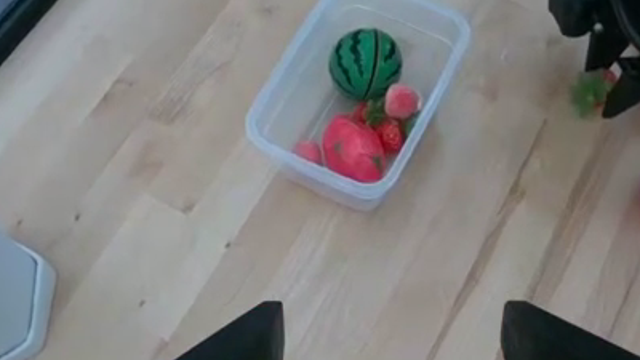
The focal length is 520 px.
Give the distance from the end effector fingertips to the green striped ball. 35.1 centimetres
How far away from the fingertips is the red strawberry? 31.1 centimetres
